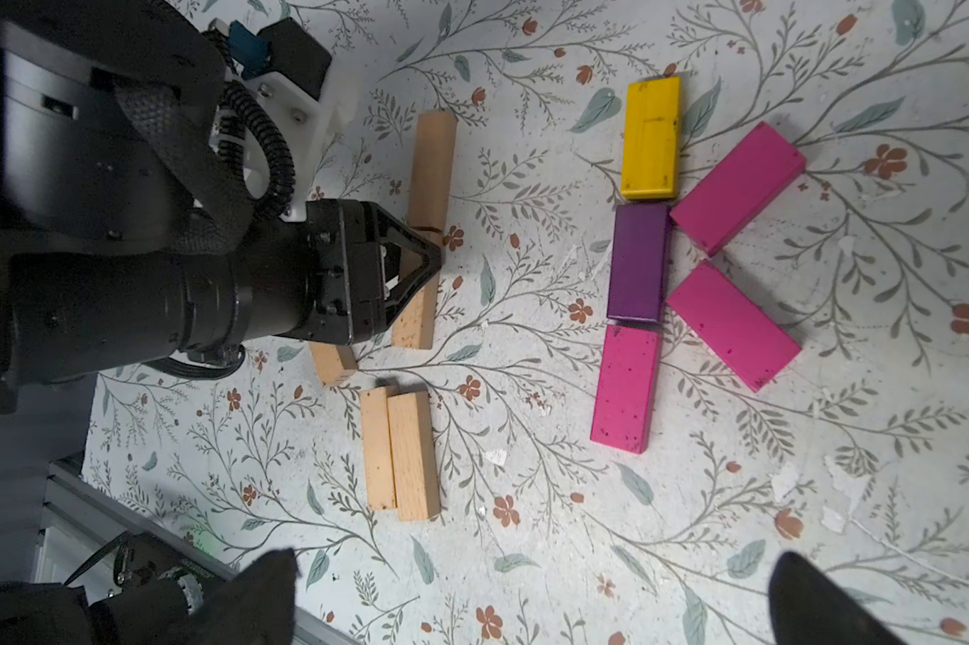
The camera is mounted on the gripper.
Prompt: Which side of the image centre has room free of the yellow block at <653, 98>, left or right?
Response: left

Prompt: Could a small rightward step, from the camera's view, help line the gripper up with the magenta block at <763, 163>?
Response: yes

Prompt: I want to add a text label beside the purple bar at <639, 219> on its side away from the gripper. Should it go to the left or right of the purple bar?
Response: right

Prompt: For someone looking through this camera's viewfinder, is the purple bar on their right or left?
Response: right

